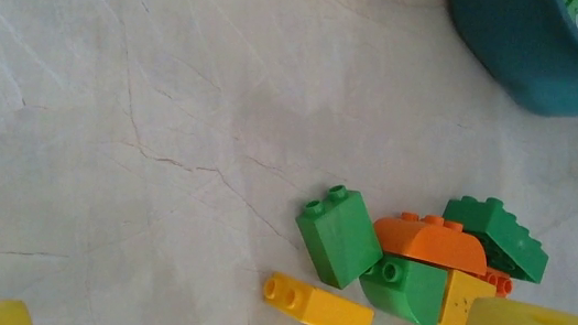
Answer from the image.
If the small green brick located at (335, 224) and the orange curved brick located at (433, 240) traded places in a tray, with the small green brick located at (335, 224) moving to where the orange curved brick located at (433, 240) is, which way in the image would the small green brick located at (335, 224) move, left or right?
Right.
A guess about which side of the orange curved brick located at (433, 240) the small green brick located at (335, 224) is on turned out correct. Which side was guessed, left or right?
Left.
